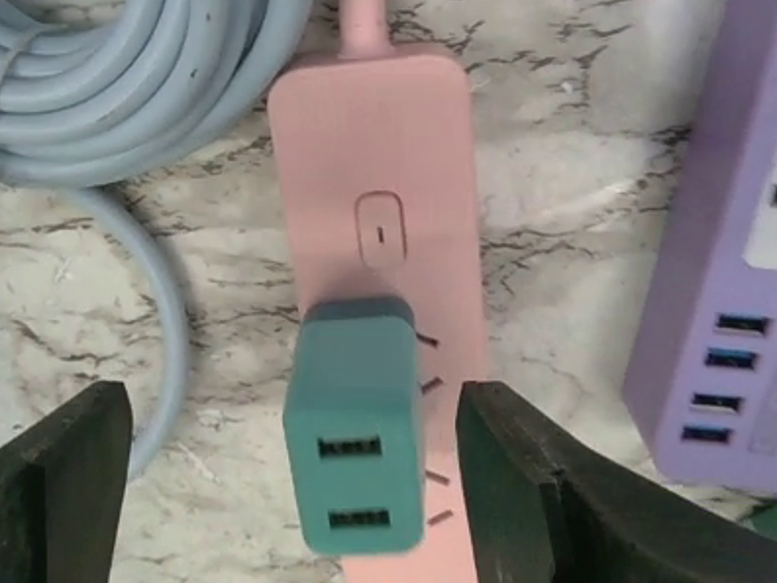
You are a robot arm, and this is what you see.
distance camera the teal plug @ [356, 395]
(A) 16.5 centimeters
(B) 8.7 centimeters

(A)

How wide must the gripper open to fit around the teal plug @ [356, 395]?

2.6 centimeters.

